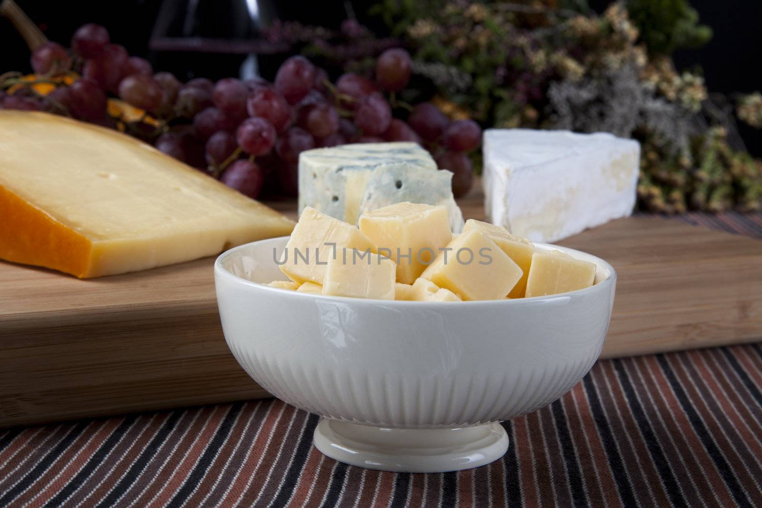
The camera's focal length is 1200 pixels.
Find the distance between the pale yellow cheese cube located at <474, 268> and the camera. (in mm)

372 mm

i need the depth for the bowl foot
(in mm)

395 mm

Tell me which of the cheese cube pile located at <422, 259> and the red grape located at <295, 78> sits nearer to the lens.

the cheese cube pile

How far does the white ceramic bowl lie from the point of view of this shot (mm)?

362 mm

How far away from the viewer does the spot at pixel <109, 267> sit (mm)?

483 mm

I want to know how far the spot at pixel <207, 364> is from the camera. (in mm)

457 mm

